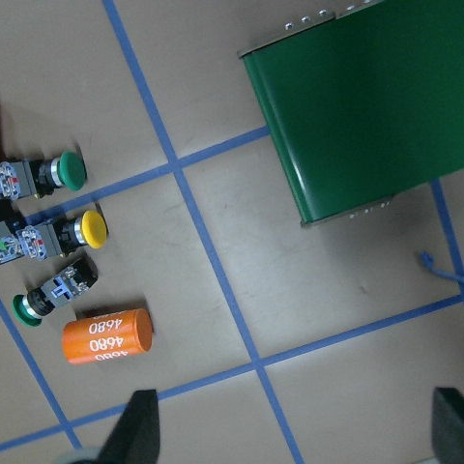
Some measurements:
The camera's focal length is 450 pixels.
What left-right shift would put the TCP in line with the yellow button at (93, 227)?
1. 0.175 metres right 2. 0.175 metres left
2
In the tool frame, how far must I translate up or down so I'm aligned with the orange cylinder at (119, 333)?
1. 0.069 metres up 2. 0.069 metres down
2
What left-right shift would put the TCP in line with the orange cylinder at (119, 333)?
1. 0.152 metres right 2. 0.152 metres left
2
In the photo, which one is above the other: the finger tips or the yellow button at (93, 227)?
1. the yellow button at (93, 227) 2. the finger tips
1
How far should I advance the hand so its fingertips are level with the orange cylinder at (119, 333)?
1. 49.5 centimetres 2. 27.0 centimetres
2
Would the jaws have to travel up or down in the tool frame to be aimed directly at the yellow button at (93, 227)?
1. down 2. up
2
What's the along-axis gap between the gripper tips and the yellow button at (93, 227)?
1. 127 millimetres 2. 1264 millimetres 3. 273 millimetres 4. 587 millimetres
3
